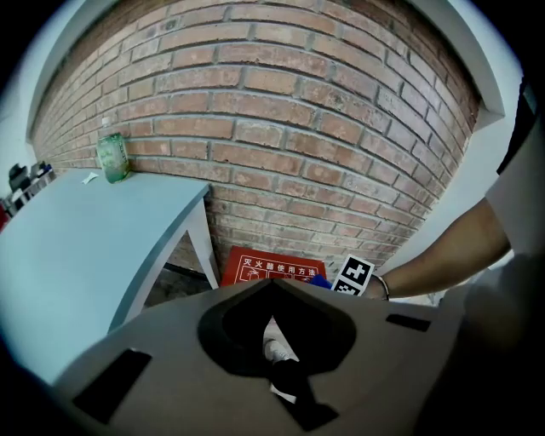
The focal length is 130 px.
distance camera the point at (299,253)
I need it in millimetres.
around 545 millimetres

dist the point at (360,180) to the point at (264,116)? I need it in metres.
around 0.310 metres

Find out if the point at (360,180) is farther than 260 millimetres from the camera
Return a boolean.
true

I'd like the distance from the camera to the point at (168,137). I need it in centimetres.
around 26.3 centimetres

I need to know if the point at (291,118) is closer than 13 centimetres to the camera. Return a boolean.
false

